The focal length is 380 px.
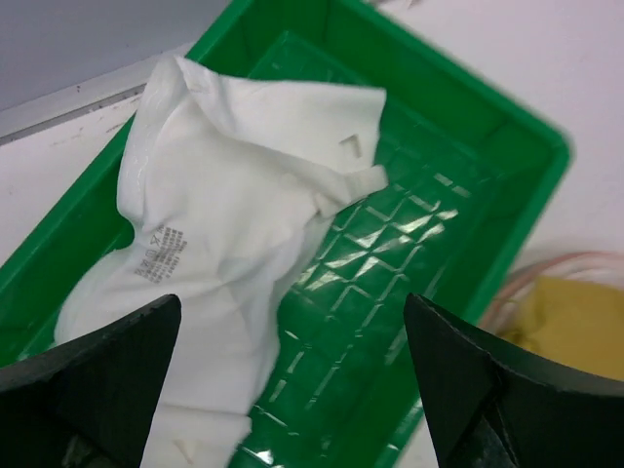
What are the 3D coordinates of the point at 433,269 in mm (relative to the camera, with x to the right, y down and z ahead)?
(87, 24, 286)

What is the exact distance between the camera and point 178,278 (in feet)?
0.74

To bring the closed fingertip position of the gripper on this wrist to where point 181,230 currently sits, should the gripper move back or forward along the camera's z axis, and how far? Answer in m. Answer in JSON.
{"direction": "forward", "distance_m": 0.076}

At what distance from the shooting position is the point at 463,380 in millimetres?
94

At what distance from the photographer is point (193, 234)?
22.6cm

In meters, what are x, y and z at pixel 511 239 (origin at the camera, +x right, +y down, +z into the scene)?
(0.121, 0.001, 0.236)

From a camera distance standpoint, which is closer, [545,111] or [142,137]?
[142,137]

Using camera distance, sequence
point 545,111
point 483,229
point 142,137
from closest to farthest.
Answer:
point 142,137
point 483,229
point 545,111

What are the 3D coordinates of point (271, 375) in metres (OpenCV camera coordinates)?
(-0.033, 0.098, 0.267)

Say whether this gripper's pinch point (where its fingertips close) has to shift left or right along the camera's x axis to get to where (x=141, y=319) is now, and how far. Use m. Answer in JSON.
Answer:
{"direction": "left", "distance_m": 0.045}

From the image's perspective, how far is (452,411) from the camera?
0.10m

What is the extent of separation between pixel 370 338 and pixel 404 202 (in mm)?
106

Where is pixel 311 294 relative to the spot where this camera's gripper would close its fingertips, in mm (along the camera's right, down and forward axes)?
(3, 18, 130)

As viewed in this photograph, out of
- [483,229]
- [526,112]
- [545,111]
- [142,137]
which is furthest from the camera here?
[545,111]

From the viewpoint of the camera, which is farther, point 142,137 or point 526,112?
point 526,112

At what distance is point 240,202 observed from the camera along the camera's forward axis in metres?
0.24

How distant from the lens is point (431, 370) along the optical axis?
118 millimetres

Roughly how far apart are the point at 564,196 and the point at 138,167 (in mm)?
318

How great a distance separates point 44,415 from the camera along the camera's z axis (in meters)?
0.07

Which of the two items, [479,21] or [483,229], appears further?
[479,21]

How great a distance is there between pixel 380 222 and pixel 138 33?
0.24m

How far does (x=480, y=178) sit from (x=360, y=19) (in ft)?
0.49

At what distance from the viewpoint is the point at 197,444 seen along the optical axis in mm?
225

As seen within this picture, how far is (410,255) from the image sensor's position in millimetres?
287

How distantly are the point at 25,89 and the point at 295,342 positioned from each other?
0.28 meters

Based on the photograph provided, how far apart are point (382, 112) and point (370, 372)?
200mm

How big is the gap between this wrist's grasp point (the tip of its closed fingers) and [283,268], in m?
0.10
